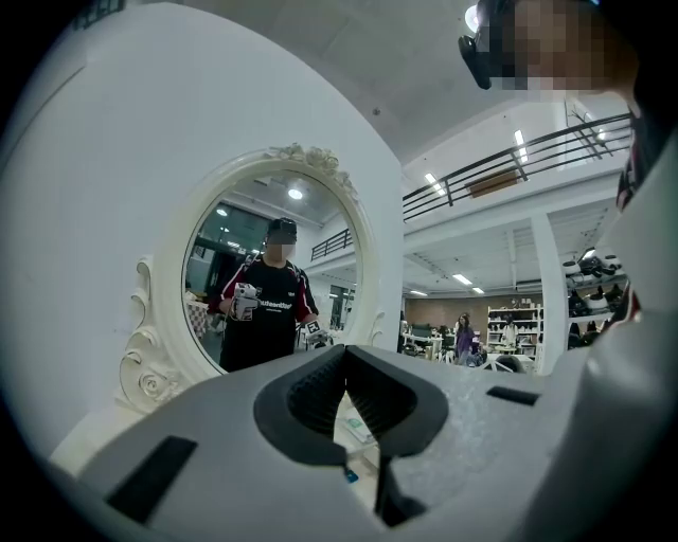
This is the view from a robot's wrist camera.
[INFO] range offset the surface at [450, 143] behind the surface at [469, 175]: 0.58m
[INFO] true distance the surface at [469, 175] to the surface at [350, 413]: 3.79m
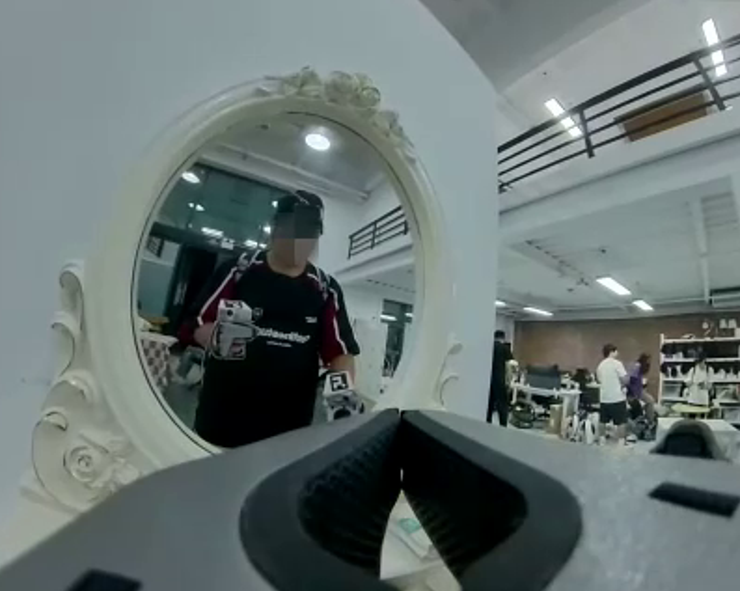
[INFO] range offset the surface at [407, 534] behind the surface at [140, 191]: 0.05m
[INFO] true distance the surface at [595, 222] to the surface at [560, 321]: 3.36m
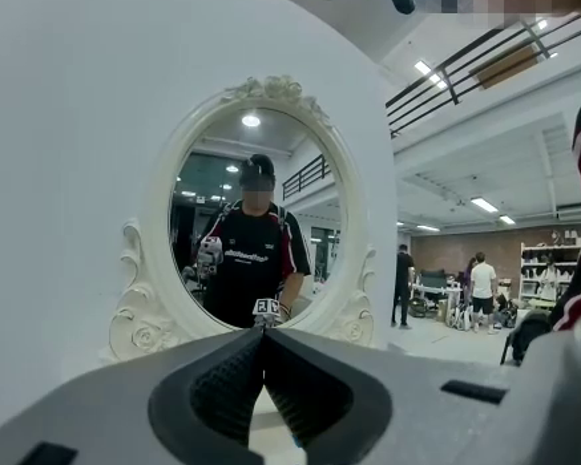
[INFO] range offset the surface at [326, 53] behind the surface at [144, 153]: 0.26m
[INFO] true distance the surface at [190, 330] to the surface at [423, 186]: 3.92m
